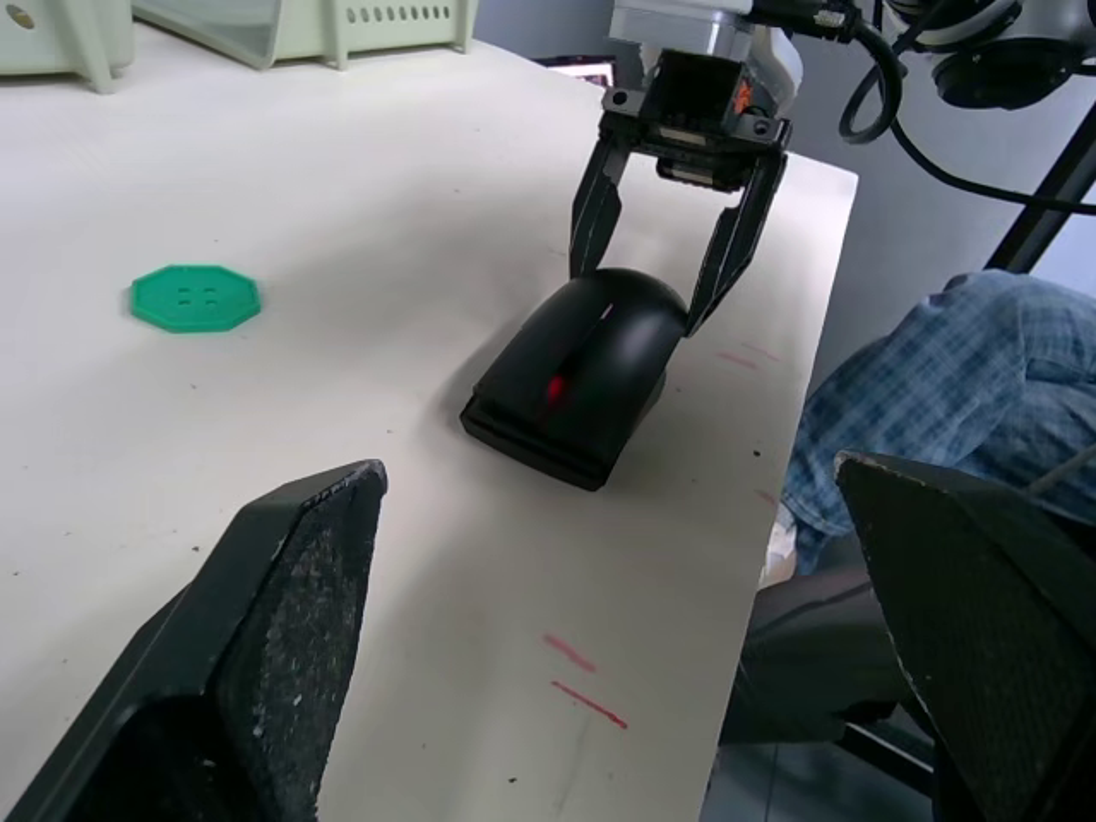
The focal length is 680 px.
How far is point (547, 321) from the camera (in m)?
0.26
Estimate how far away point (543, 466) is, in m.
0.23
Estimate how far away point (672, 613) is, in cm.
20.3
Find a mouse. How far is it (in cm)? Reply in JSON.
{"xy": [572, 386], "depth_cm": 23.9}
